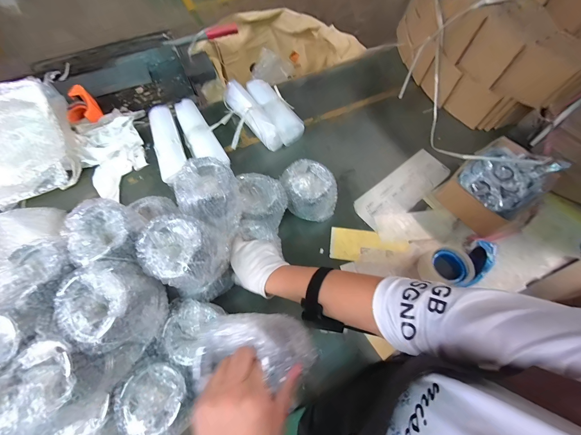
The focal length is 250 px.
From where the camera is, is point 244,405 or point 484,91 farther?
point 484,91

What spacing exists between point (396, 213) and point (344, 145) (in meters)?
0.247

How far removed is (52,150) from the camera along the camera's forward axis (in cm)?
61.8

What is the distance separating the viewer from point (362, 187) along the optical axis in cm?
66.8

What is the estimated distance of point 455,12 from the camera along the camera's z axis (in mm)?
637

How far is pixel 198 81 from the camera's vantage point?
3.200ft

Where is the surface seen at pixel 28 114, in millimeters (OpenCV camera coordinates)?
(-641, -251, 609)

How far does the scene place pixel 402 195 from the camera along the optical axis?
654 mm

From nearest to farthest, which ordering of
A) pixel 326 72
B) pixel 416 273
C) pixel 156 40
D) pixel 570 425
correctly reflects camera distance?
1. pixel 570 425
2. pixel 416 273
3. pixel 326 72
4. pixel 156 40

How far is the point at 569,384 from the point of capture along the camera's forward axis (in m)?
0.153

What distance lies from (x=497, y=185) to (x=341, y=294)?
524 mm

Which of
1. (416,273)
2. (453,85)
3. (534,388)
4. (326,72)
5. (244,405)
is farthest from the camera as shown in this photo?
(326,72)

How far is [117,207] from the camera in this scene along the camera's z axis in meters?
0.424

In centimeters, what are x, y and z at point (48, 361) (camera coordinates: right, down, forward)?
(-32.9, 19.6, 33.7)

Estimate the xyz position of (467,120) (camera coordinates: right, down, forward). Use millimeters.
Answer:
(512, -280, 719)

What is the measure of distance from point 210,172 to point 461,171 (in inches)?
22.49

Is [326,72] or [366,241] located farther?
[326,72]

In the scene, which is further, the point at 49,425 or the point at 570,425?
the point at 49,425

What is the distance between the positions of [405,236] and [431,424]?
1.556 ft

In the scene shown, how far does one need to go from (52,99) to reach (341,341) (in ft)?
3.111

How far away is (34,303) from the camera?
0.363 meters

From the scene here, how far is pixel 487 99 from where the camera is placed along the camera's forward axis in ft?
2.097

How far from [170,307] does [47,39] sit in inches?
101.43
